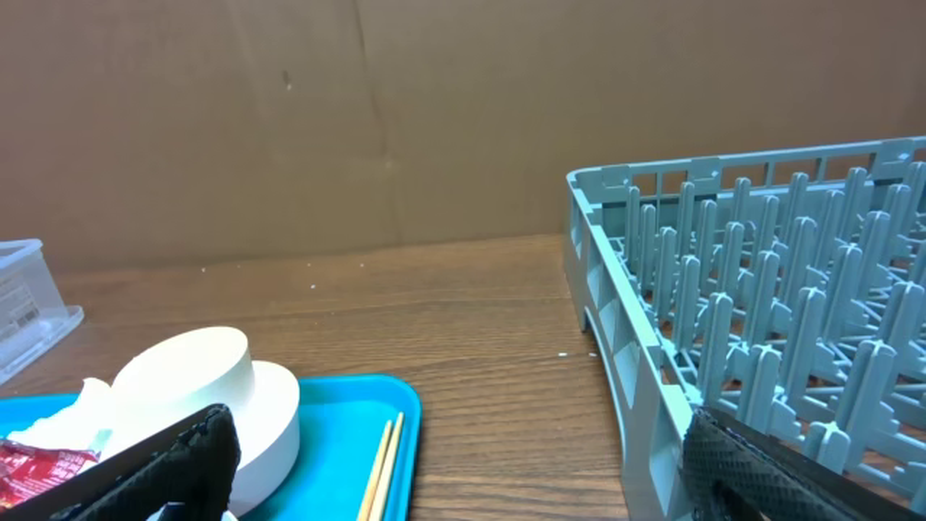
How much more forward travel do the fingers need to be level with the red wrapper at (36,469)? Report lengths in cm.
15.4 centimeters
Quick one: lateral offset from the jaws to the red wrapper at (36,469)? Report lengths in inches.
11.3 inches to the left
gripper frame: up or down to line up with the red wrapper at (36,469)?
down
